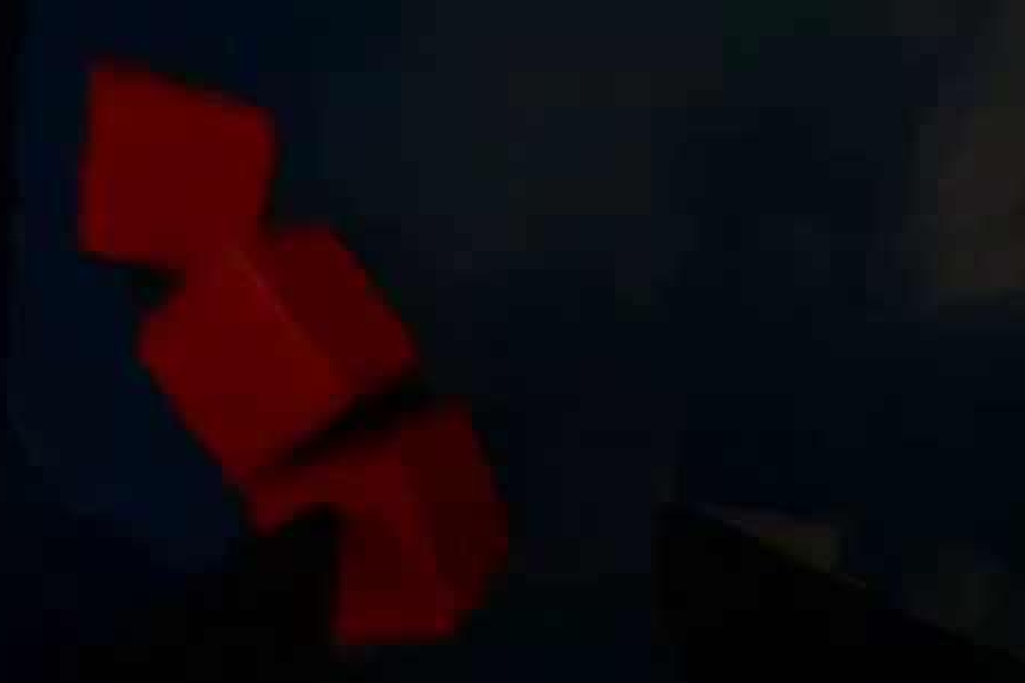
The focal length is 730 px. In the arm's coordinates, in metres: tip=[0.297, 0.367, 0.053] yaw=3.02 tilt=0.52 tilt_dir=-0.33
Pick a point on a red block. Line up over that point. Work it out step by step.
Red block: at (180, 157)
Spot straight below the gripper: (539, 508)
Gap right in the picture ≈ -0.053 m
Gap up in the picture ≈ 0.056 m
Picture right, in the arm's axes = (cos(yaw), sin(yaw)) = (cos(3.02), sin(3.02)) = (-0.993, 0.121)
Picture up, in the arm's axes = (-sin(yaw), cos(yaw)) = (-0.121, -0.993)
Move = gap right * picture right + gap up * picture up = -0.053 * (-0.993, 0.121) + 0.056 * (-0.121, -0.993) = (0.046, -0.062) m
Target = tip + move = (0.297, 0.367) + (0.046, -0.062) = (0.343, 0.305) m
Distance to move = sqrt(0.046^2 + (-0.062)^2) = 0.077 m
Already lined up (within 0.02 m)? 0.077 >= 0.02, so no
